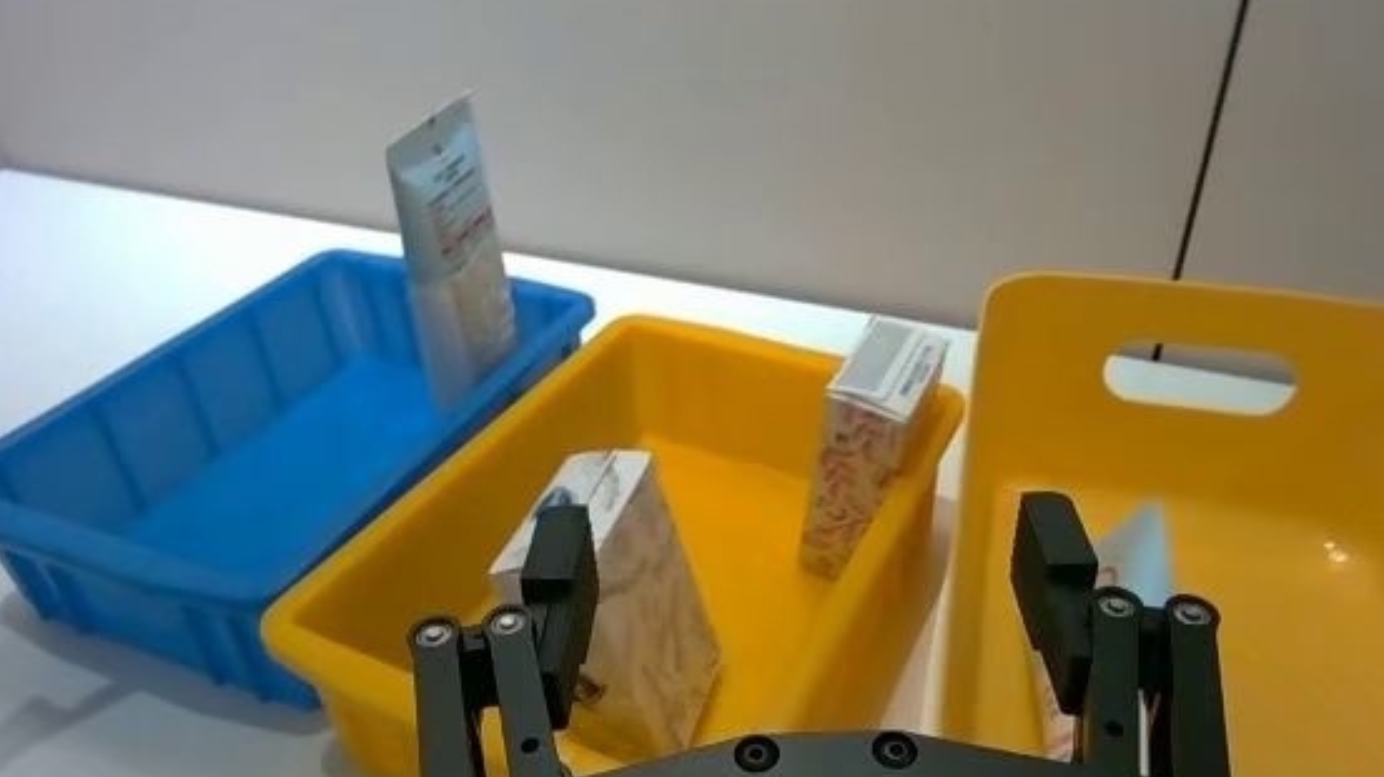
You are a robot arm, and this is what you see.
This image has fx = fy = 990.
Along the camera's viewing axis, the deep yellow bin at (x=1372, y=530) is 440 mm out.
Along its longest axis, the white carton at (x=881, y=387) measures 115 mm.
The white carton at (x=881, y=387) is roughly 32 mm across.
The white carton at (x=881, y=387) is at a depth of 379 mm.
